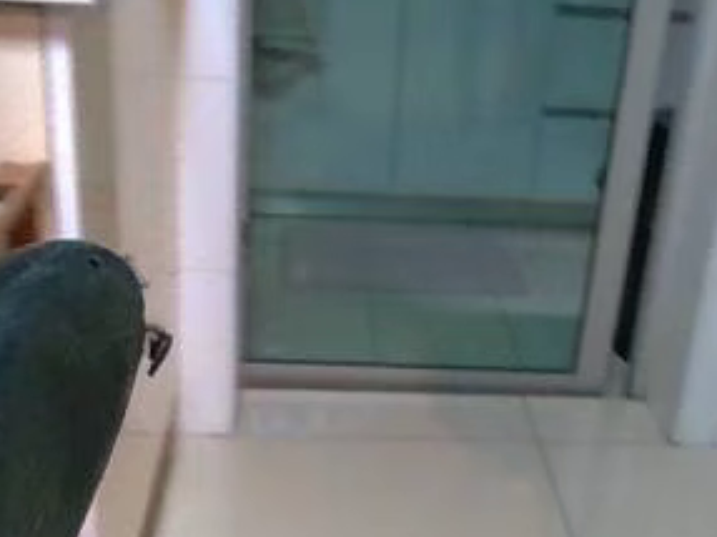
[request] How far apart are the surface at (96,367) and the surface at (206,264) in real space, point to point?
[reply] About 3.9 feet, straight-line.
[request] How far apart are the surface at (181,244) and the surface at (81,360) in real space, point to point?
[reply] About 3.9 feet, straight-line.
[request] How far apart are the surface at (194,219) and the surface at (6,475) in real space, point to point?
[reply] About 3.9 feet, straight-line.
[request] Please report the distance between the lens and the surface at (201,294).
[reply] It's 4.2 feet away.
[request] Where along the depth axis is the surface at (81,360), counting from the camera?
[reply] Maybe 0.3 feet.
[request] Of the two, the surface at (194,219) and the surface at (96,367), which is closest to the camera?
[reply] The surface at (96,367) sits closer.
